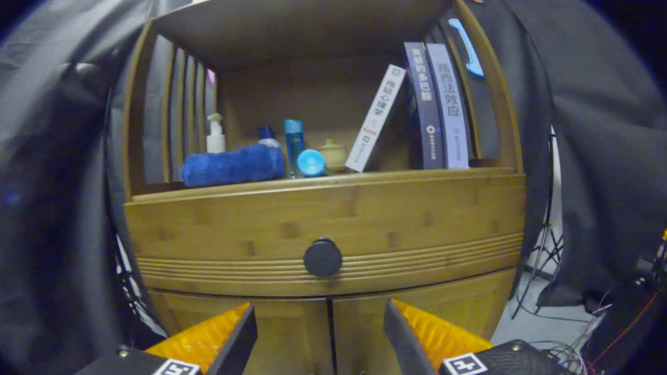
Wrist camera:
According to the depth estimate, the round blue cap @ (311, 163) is 30 centimetres from the camera.
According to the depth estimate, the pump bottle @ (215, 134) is 55 centimetres from the camera.
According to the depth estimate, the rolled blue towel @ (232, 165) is 38 centimetres from the camera.
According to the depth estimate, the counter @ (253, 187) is 28 centimetres from the camera.
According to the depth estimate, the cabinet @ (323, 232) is 27 centimetres from the camera.
